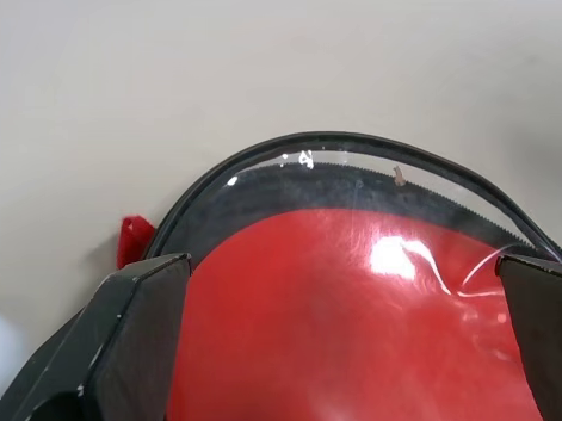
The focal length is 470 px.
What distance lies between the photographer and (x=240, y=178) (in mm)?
193

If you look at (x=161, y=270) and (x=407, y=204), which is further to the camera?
(x=407, y=204)

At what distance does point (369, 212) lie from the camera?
0.204 meters

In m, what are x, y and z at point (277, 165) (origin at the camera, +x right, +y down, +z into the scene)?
(-0.001, -0.019, 0.204)

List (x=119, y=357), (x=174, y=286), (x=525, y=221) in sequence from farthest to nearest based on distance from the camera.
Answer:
(x=525, y=221), (x=174, y=286), (x=119, y=357)

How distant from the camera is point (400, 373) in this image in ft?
0.532

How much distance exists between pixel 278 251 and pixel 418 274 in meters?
0.060

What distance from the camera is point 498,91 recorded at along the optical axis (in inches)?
14.01

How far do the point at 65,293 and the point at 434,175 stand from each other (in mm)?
172

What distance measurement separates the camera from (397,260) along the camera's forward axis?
7.66 inches

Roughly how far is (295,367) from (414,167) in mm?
122

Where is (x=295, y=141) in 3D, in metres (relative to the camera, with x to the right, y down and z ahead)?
(0.007, -0.031, 0.214)

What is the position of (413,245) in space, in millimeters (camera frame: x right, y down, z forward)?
(57, 15, 200)

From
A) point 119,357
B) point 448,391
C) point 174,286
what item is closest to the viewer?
point 119,357

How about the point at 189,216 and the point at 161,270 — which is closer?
the point at 161,270

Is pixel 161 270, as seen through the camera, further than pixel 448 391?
No

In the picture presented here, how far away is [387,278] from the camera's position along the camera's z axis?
0.617 ft

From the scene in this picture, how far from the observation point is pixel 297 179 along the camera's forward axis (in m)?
0.203

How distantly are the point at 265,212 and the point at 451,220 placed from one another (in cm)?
8.7

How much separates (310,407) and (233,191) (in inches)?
3.39

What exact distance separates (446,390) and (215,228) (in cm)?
10.1

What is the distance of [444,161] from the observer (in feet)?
0.786

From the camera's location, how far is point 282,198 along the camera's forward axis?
19.5 cm
